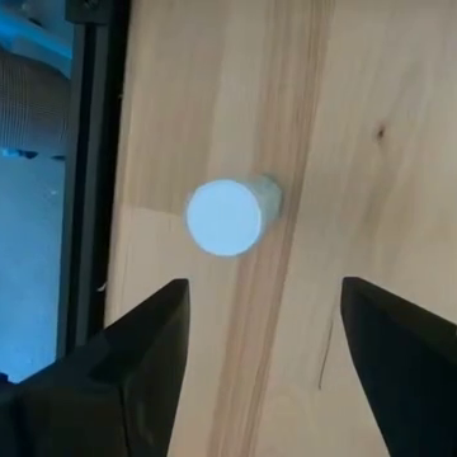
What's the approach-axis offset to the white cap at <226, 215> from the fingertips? Looks like 3.2 centimetres.
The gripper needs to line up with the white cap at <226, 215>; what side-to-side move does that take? Best guess: 1.4 centimetres left.
